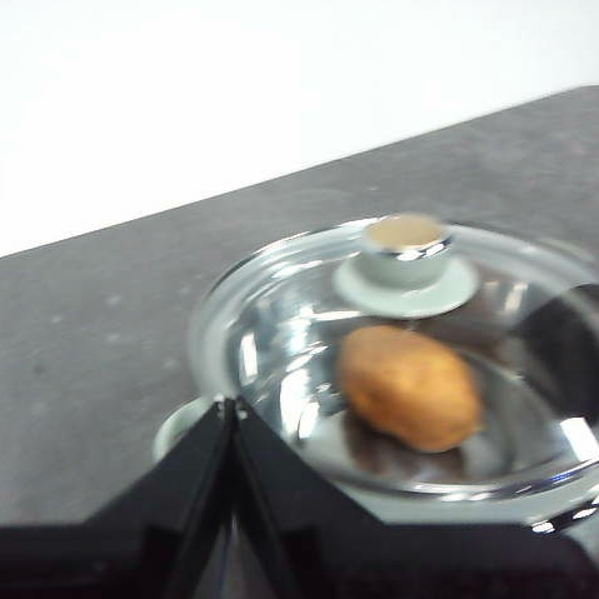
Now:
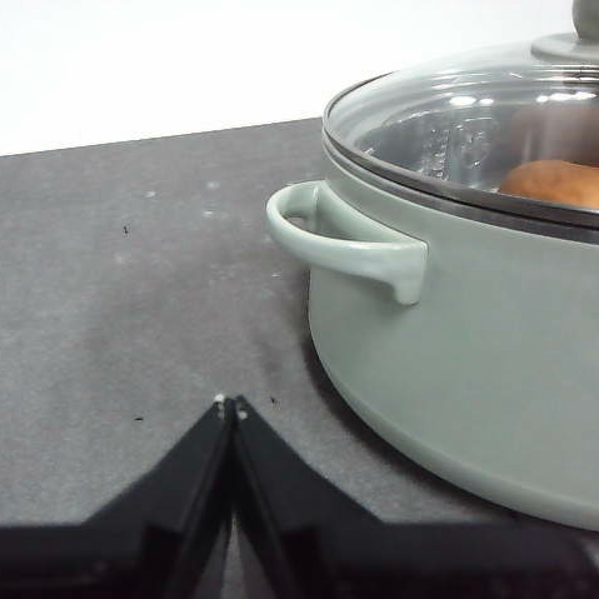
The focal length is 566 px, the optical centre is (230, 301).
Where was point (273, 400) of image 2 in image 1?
hidden
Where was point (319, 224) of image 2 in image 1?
hidden
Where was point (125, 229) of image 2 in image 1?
[36, 368]
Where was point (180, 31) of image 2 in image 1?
[60, 146]
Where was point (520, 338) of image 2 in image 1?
hidden
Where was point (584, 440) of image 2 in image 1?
out of view
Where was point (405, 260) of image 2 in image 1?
hidden
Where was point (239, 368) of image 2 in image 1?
hidden
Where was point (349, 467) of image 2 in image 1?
out of view
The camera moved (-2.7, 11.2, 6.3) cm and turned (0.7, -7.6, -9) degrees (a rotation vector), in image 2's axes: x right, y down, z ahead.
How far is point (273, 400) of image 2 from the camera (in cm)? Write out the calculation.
In image 1: hidden, so can't triangulate
Estimated depth ≈ 30.5 cm
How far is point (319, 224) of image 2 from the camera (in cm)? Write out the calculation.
In image 1: hidden, so can't triangulate
Estimated depth ≈ 24.4 cm
